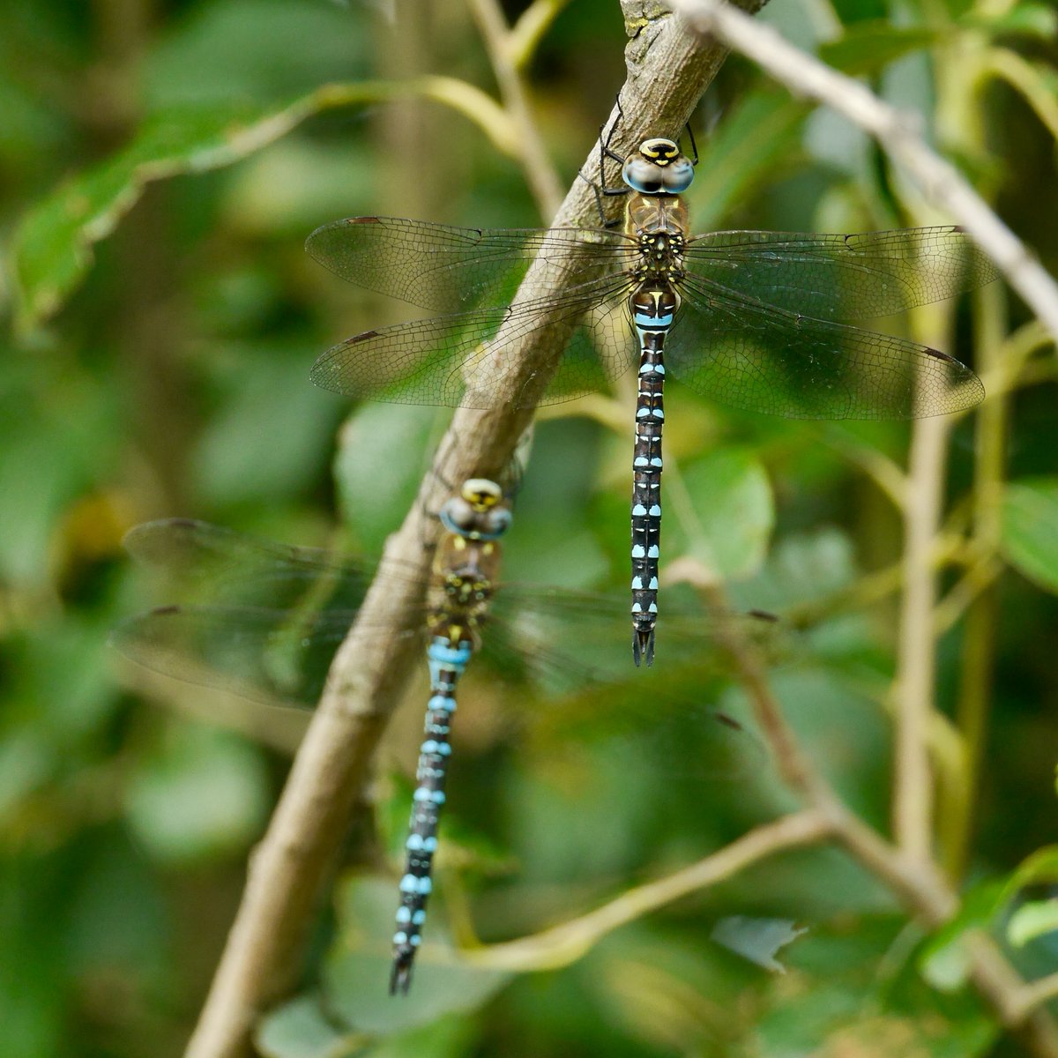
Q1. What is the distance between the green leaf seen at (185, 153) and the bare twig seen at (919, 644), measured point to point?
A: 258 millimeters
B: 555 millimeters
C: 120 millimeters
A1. C

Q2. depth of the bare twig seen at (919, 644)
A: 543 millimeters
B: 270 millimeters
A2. B

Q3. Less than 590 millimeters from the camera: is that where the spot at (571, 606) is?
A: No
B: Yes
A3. B

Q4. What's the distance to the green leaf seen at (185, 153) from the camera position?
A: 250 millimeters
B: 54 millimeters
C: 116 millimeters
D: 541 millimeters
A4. A

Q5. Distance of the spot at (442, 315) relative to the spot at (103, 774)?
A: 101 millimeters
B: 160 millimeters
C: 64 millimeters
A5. B

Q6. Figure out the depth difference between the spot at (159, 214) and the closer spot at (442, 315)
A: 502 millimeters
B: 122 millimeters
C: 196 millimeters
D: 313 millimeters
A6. B

